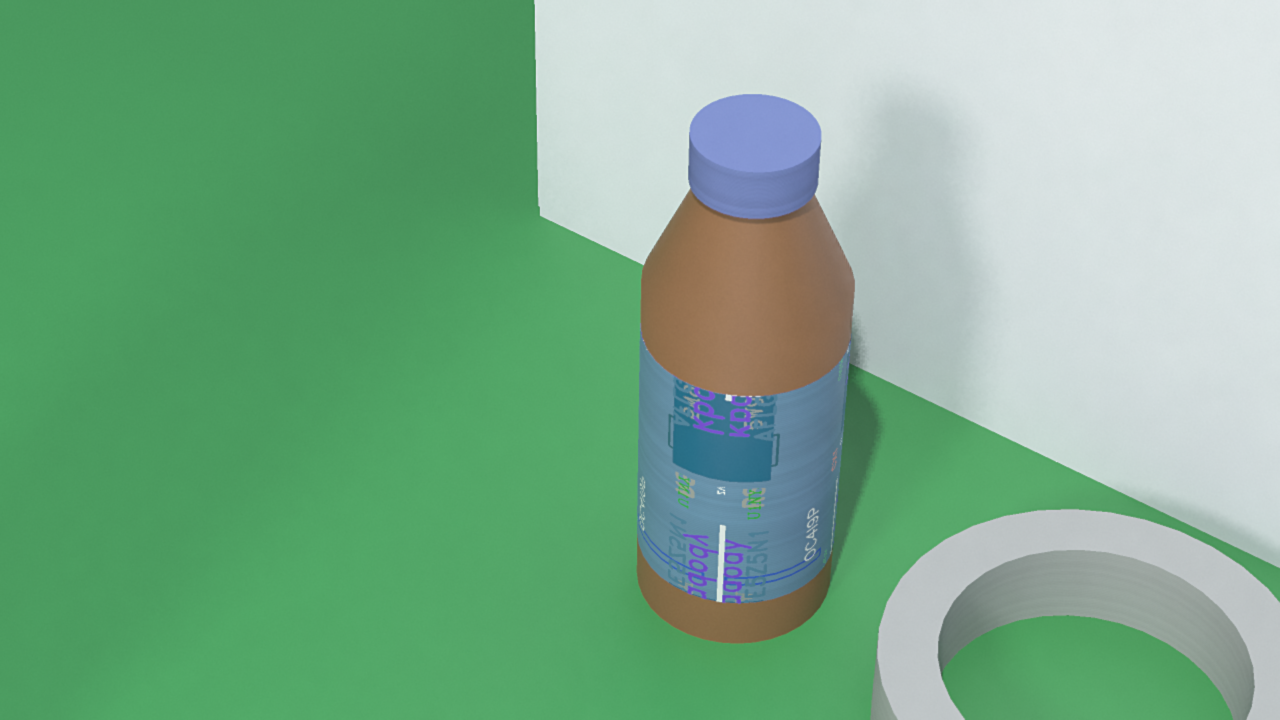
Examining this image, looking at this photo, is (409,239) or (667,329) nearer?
(667,329)

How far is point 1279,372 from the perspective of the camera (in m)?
0.651

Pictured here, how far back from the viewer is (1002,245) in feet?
2.250

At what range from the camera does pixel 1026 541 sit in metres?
0.660

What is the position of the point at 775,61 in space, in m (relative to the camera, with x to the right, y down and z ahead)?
(0.036, -0.080, 0.700)

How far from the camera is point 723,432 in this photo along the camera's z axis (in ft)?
2.025

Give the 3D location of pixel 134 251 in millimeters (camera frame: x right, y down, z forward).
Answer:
(-151, -32, 781)

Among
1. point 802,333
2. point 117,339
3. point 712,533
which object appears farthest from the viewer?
point 117,339

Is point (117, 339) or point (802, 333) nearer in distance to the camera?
point (802, 333)

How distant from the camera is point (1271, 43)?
60.0cm

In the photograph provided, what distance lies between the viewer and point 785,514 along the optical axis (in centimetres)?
63.8

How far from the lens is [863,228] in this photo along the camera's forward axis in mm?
714

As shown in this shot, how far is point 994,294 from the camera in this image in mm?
697

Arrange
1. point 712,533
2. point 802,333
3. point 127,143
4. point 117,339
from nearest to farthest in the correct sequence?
1. point 802,333
2. point 712,533
3. point 117,339
4. point 127,143

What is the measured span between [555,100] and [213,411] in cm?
13.5

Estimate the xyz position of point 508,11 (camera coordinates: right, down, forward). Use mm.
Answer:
(-44, -118, 880)

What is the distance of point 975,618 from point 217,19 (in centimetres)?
36.0

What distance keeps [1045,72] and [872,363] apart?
0.125m

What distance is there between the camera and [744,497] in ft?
2.068

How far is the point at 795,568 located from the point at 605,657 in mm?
54

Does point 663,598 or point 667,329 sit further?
point 663,598

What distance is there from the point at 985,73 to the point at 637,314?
0.488 ft

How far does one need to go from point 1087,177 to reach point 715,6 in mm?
115
